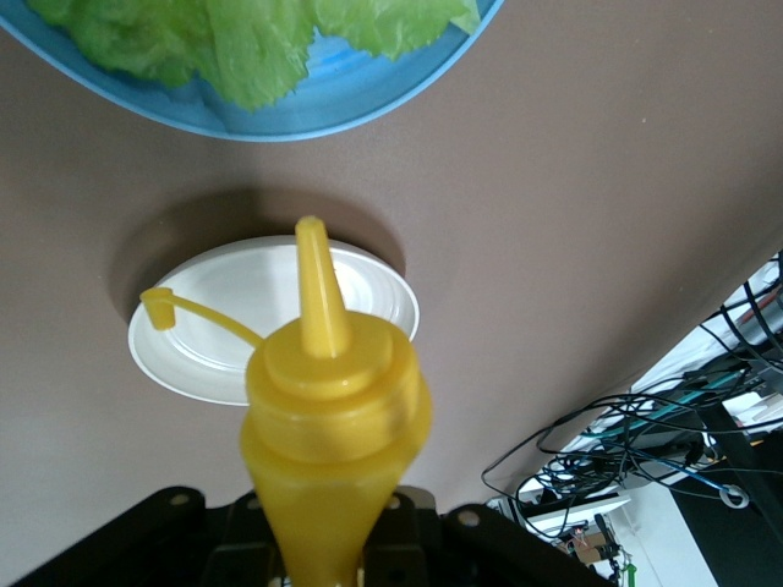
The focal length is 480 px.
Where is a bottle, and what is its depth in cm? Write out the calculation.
Location: (333, 391)
Edge pixels: (240, 445), (415, 352)
Size in the image = √((415 − 240)² + (445 − 352)²) = 198 px
True size ≈ 4.1 cm
Distance = focal length × true size ÷ size in the image = 480 × 4.1 ÷ 198 = 9.9 cm
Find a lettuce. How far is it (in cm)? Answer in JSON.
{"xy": [245, 37], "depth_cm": 16.5}
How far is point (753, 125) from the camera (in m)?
0.307
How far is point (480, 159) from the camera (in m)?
0.282
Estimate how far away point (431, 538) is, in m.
0.108
